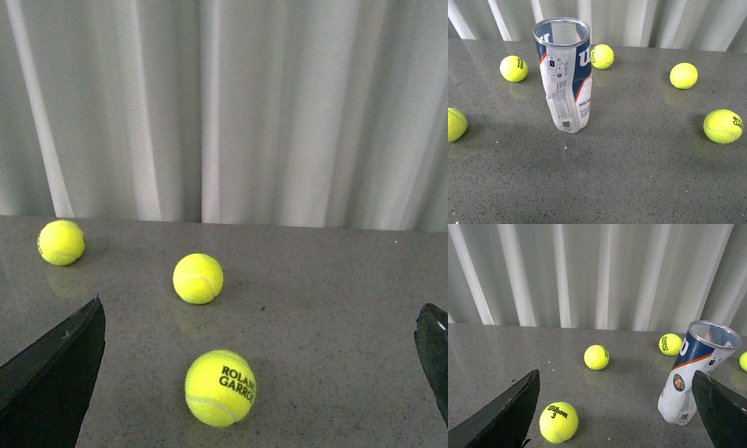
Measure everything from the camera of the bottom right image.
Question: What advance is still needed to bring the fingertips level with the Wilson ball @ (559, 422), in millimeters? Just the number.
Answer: 122

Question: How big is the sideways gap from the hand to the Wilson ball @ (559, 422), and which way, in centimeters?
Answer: left: 7.2

